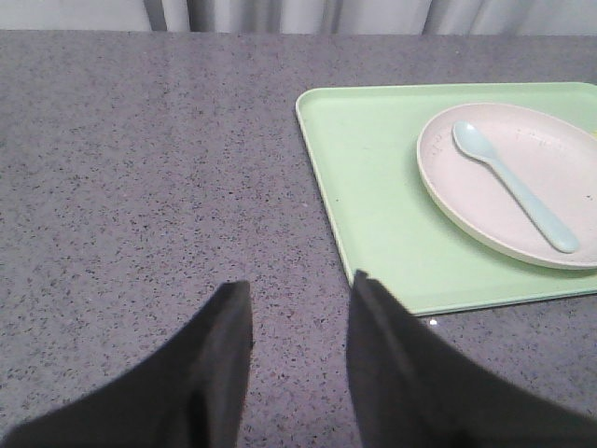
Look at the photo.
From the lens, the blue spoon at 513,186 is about 40.1 cm away.
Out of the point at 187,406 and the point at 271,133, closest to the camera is the point at 187,406.
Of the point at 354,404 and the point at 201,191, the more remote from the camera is the point at 201,191.
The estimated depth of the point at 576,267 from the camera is 33.0 cm.
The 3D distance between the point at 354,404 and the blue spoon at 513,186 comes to 34.6 cm.
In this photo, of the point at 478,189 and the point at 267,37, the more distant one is the point at 267,37.
